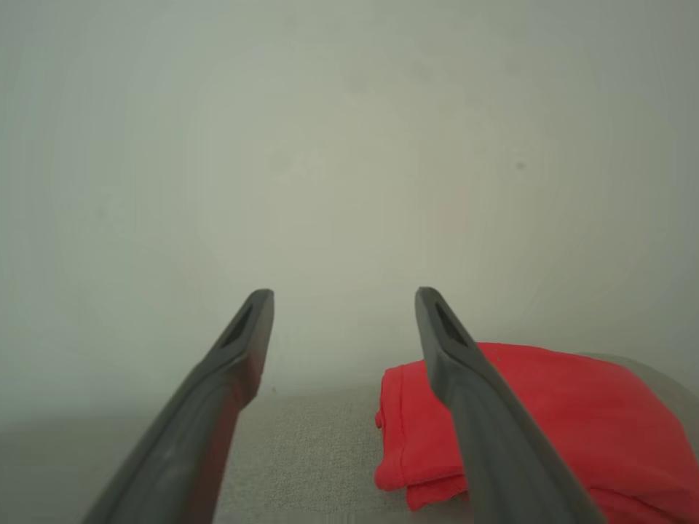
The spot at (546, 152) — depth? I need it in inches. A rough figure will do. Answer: around 17in
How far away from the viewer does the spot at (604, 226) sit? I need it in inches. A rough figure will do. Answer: around 18in
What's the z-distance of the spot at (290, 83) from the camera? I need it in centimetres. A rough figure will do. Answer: around 41cm
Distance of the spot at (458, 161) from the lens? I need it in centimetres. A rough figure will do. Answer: around 44cm
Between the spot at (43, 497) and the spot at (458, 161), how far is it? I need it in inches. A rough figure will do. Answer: around 20in
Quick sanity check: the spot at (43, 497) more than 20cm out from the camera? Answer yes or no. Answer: yes
